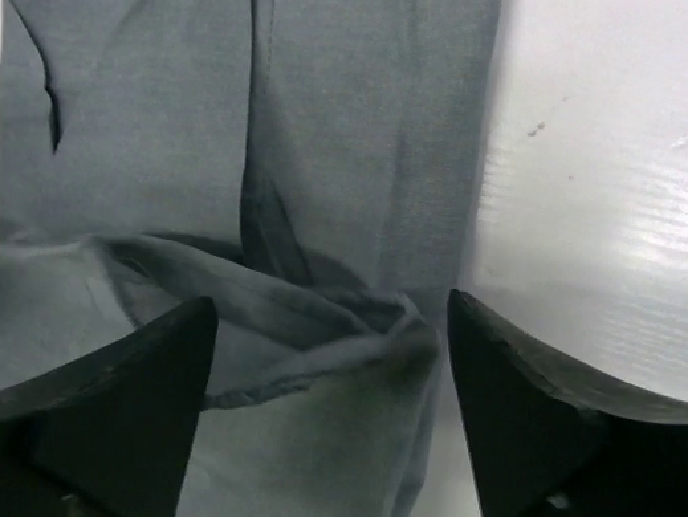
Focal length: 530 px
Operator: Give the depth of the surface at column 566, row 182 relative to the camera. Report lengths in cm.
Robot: 16.7 cm or so.
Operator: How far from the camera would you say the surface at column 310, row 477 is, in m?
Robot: Looks like 0.183 m.
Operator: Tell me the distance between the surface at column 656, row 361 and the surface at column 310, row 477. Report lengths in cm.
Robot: Roughly 12.0 cm.
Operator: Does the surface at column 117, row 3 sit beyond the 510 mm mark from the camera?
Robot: Nope.
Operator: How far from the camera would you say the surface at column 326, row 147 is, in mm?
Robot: Estimated at 196 mm.
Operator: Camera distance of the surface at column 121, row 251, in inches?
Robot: I'd say 7.8 in.
